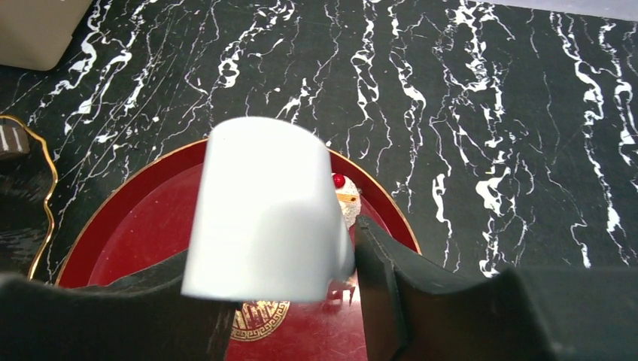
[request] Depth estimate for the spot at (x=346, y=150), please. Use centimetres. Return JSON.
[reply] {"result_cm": 34.7}
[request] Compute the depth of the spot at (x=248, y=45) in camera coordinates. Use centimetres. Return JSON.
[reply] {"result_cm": 39.9}
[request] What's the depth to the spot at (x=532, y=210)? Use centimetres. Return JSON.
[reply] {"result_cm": 32.9}
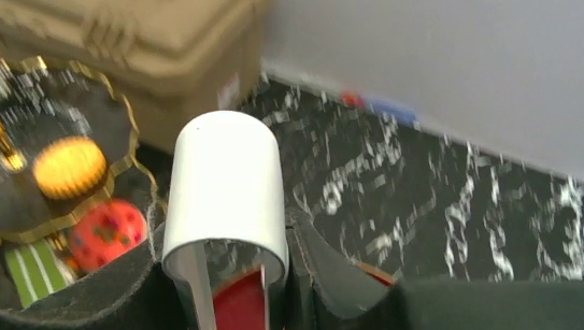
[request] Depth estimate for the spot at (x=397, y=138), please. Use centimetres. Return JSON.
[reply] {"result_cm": 69.7}
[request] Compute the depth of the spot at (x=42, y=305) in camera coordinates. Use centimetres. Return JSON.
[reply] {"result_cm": 7.2}
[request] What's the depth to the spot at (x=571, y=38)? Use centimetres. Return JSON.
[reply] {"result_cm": 56.5}
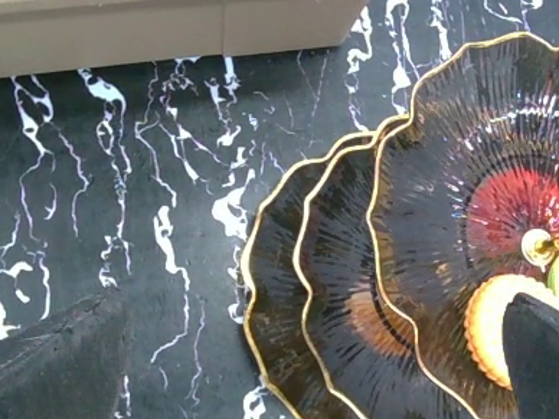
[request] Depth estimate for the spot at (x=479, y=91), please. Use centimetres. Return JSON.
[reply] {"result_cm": 26.2}
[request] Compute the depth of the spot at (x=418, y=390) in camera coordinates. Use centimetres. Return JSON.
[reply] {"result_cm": 34.7}
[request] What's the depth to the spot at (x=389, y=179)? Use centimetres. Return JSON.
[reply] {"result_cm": 24.1}
